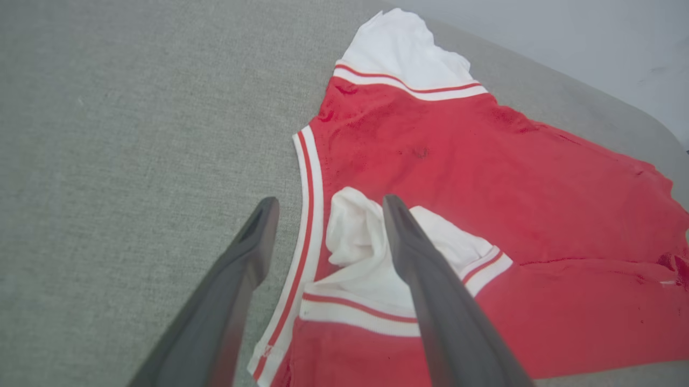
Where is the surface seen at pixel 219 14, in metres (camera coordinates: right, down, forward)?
(-0.115, -0.157, 0.239)

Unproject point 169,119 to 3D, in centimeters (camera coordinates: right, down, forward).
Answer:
(-12.1, -4.5, 18.1)

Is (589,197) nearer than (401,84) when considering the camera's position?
No

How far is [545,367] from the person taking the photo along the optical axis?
19.2 cm

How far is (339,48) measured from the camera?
262 mm

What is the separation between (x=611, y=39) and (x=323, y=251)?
0.767 metres

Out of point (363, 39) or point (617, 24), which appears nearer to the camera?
point (363, 39)

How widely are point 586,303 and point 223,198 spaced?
30.9 cm

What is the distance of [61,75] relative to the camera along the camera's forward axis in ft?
0.574

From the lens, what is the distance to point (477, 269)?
18.4cm

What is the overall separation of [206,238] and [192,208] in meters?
0.022

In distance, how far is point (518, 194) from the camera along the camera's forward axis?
0.239 meters

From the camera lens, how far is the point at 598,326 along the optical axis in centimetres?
21.7

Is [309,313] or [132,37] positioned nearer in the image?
[309,313]

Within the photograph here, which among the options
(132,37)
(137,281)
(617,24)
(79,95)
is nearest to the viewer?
(137,281)

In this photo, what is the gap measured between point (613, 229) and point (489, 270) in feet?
0.629

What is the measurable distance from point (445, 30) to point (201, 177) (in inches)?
13.82

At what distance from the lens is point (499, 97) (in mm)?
301

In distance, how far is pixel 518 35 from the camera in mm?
542

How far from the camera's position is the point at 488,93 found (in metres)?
0.270

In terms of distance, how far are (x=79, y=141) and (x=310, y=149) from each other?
0.483ft

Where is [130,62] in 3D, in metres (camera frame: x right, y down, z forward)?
(-0.161, -0.092, 0.192)

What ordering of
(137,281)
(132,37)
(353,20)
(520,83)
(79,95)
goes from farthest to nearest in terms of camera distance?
(520,83) → (353,20) → (132,37) → (79,95) → (137,281)
